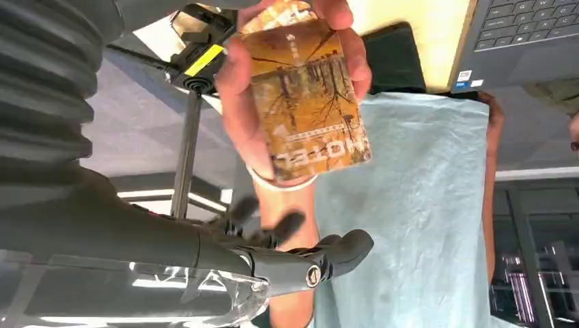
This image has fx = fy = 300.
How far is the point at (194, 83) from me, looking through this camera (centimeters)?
41.1 cm
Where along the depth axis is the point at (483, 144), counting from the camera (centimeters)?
44.9 cm
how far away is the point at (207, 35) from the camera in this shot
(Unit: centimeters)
34.9 cm
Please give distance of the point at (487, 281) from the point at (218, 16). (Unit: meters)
0.495 m
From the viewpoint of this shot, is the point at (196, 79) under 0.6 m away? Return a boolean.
true
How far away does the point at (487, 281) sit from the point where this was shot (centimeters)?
41.0 cm
